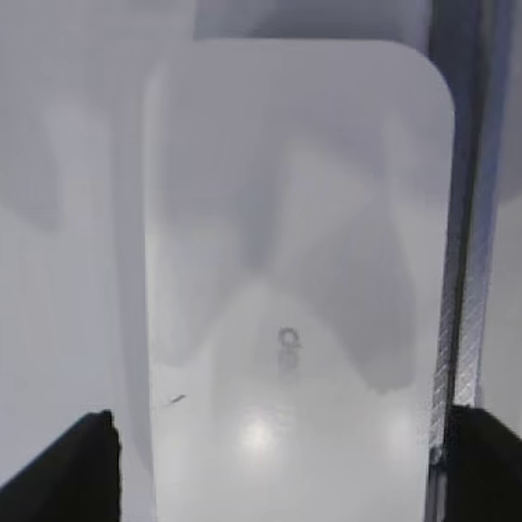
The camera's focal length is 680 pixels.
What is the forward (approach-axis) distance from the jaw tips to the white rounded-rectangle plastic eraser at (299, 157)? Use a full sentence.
Along where the gripper points, the separation between its tips and the white rounded-rectangle plastic eraser is 36 millimeters.
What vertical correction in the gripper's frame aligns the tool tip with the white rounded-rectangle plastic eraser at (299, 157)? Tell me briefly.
It's 45 millimeters up in the gripper's frame.
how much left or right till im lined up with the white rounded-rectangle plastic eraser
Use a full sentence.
The left/right gap between the gripper fingers and the white rounded-rectangle plastic eraser measures 5 millimeters right.
